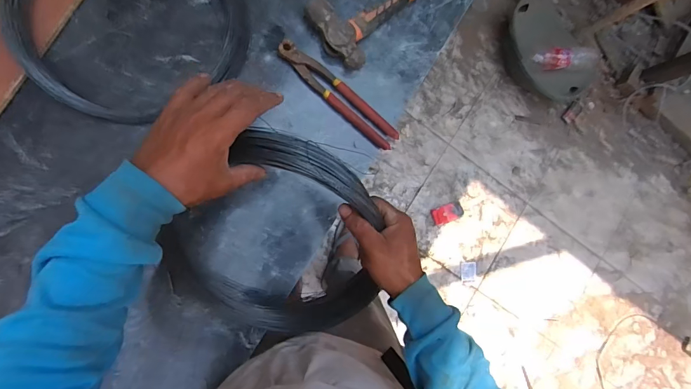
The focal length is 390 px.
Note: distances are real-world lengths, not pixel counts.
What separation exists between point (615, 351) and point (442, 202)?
924 mm

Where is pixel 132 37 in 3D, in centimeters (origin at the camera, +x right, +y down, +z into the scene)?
(-30.6, -22.6, 56.0)

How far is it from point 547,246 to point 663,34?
3.125ft

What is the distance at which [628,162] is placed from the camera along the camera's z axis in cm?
153.5

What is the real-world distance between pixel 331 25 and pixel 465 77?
1025 millimetres

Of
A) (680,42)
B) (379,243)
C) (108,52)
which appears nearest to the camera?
(379,243)

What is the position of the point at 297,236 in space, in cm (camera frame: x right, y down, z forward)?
(-7.2, 6.2, 58.2)

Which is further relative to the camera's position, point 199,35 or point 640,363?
point 640,363

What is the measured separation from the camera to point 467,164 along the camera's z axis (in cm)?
146.4

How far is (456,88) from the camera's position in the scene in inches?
57.28

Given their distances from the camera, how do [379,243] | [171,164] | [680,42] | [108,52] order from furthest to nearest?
[680,42] → [108,52] → [379,243] → [171,164]

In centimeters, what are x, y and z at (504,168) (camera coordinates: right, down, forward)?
(60.9, -10.1, 149.2)

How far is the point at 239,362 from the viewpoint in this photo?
1.849ft

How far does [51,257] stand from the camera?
0.30 m

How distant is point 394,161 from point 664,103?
1.04 metres

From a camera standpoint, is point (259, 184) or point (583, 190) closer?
point (259, 184)

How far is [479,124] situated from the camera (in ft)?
4.78

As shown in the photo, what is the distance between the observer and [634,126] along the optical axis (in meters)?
1.52

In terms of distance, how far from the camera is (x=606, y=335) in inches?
60.45

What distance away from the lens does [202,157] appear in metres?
0.34

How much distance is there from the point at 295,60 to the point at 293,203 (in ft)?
0.69

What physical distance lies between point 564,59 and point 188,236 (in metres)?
1.44
